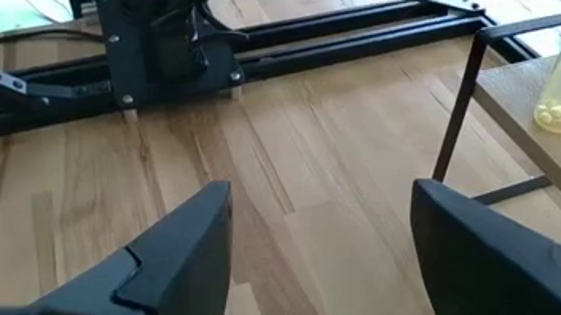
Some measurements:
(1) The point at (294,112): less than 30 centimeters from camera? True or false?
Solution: False.
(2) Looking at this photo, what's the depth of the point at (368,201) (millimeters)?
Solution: 438 millimeters.
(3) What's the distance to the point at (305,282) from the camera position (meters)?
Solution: 0.386 meters.
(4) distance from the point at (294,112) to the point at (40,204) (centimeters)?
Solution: 24.2 centimeters.
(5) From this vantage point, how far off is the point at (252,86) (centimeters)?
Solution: 53.7 centimeters.
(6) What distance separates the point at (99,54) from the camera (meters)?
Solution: 0.535 meters.
